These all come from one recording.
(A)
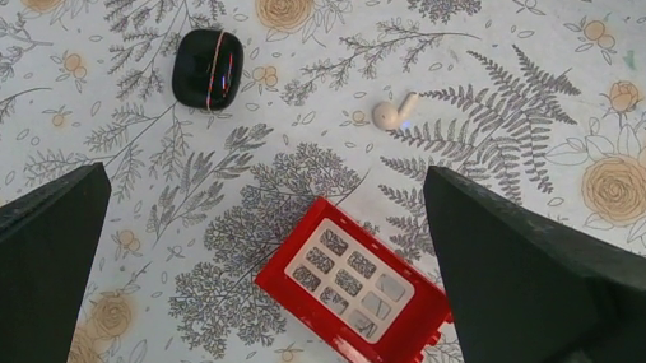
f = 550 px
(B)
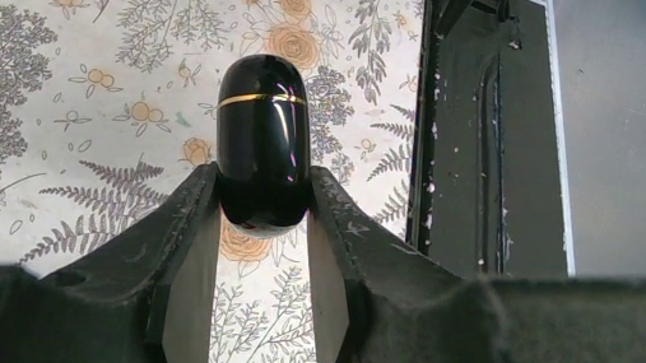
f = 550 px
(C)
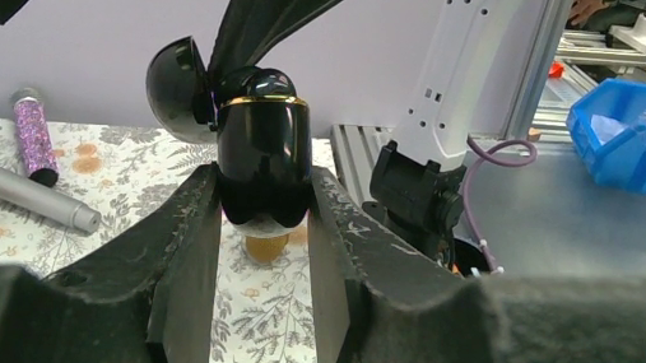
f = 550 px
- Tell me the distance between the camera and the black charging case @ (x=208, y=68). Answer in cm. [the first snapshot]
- Looks like 35.2 cm.
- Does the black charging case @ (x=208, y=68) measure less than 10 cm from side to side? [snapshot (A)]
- yep
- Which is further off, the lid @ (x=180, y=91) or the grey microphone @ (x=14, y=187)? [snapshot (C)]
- The grey microphone is further away.
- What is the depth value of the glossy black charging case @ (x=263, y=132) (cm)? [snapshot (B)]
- Approximately 12.2 cm.
